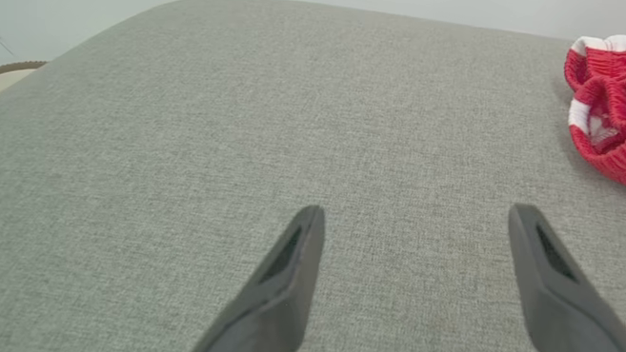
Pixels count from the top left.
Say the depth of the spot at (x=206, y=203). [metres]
0.226 metres
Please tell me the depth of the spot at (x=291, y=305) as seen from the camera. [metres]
0.086 metres
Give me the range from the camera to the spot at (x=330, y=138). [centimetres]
25.3 centimetres
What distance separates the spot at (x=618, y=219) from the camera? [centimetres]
19.3 centimetres
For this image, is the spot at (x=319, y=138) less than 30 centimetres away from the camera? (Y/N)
Y
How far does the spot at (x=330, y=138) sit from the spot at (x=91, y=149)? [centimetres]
12.2 centimetres
